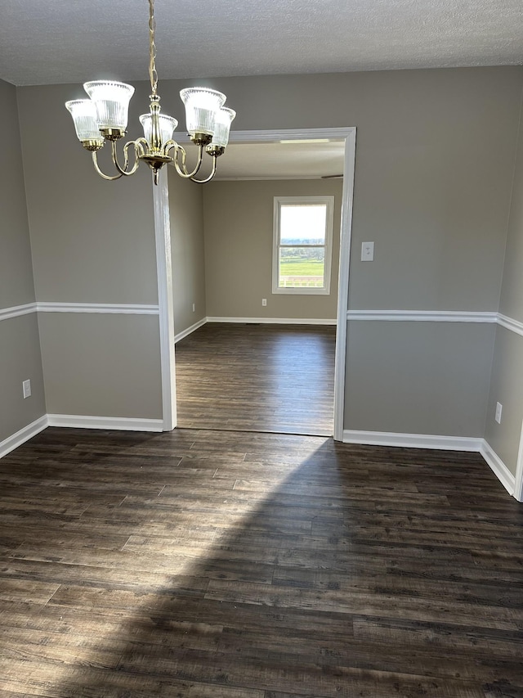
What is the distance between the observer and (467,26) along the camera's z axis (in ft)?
7.39

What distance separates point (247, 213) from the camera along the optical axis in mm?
7918

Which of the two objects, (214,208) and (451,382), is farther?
(214,208)

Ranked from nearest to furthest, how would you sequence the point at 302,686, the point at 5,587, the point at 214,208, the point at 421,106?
1. the point at 302,686
2. the point at 5,587
3. the point at 421,106
4. the point at 214,208

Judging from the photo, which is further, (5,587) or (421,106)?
(421,106)

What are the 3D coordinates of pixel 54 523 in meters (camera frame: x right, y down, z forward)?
(-1.06, 0.89, 2.38)

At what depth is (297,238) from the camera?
790 centimetres

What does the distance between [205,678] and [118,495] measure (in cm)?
130

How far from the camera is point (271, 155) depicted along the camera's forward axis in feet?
18.7

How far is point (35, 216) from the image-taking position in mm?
3330

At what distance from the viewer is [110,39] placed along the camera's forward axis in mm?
2438

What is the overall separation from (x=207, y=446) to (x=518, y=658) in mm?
2136

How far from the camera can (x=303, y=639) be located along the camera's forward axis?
66.4 inches

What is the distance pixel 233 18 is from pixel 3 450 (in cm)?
292

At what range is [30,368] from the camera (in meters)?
3.42

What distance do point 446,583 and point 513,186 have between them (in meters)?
2.30

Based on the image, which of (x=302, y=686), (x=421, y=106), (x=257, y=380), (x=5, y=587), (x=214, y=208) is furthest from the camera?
(x=214, y=208)

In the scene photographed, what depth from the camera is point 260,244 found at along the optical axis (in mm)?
7980

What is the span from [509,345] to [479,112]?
4.68 feet

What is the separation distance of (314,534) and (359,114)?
8.20ft

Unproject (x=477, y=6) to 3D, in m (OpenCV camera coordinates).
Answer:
(0.96, -1.52, 2.06)

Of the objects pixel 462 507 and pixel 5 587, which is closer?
pixel 5 587

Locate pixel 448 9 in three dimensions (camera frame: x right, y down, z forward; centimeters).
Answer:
(84, -153, 209)
